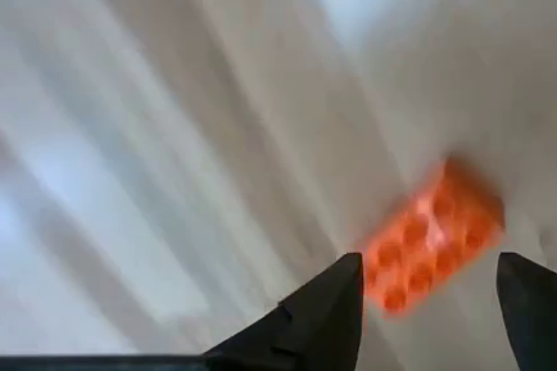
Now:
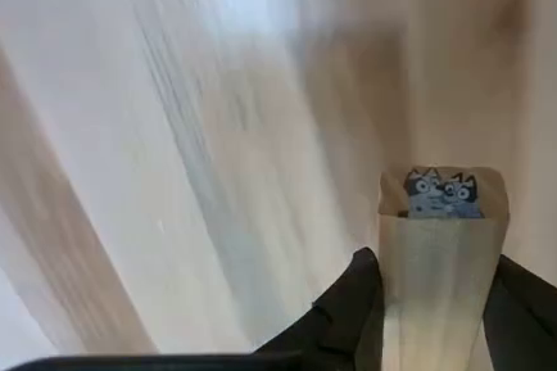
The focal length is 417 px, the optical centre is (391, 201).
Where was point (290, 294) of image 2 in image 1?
[170, 169]
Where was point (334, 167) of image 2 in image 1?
[137, 13]
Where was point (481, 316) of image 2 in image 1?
on the gripper
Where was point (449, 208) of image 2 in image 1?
moved
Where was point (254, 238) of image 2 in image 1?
[113, 109]
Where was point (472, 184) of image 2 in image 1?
moved
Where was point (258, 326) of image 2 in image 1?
[162, 208]
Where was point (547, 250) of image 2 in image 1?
[405, 72]
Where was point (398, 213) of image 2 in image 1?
moved
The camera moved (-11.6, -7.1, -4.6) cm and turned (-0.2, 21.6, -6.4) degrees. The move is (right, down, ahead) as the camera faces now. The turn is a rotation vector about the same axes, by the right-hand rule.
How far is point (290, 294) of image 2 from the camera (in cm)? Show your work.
Match in image 1: (170, 169)
Lens distortion: small
Corrected for the turn = (170, 169) rotated by (0.2, -21.6, 6.4) degrees = (-89, 112)
Parallax in x = -89 - 290 = -379 px
Pixels from centre = -89 - 391 = -480 px
Depth = (focal length * move right - pixels from centre * move ahead) / parallax = (417 * (-11.6) - (-480) * (-4.6)) / (-379) = (-4837.2 - 2208) / (-379) = -7045.2 / (-379) = 18.6 cm
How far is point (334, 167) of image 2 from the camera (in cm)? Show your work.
Match in image 1: (137, 13)
Lens distortion: small
Corrected for the turn = (137, 13) rotated by (0.2, -21.6, 6.4) degrees = (-123, -113)
Parallax in x = -123 - 334 = -457 px
Pixels from centre = -123 - 391 = -514 px
Depth = (focal length * move right - pixels from centre * move ahead) / parallax = (417 * (-11.6) - (-514) * (-4.6)) / (-457) = (-4837.2 - 2364.4) / (-457) = -7201.6 / (-457) = 15.8 cm
